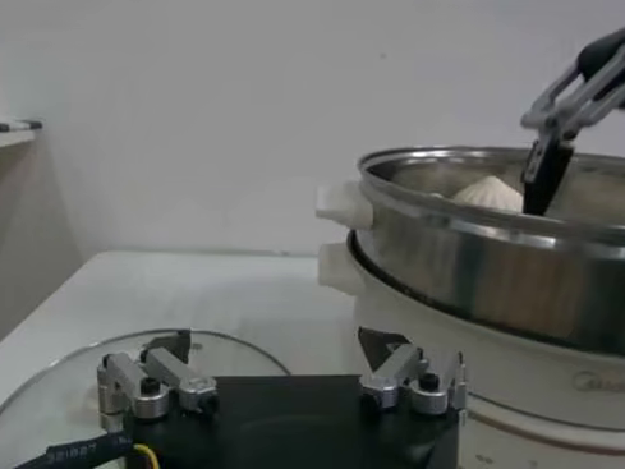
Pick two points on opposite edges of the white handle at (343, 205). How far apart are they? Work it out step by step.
Actual size ≈ 4.3 cm
Edges: (316, 205), (371, 205)
Size in pixels = 371 - 316 = 55 px
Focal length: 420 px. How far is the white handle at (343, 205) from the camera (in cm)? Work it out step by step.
Distance from the camera = focal length · actual size / size in pixels = 420 · 4.3 / 55 = 32.8 cm
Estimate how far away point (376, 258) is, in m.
0.324
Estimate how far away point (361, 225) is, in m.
0.329
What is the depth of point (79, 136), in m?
0.693
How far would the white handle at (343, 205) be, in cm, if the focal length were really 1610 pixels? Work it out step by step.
Distance from the camera = focal length · actual size / size in pixels = 1610 · 4.3 / 55 = 125.9 cm
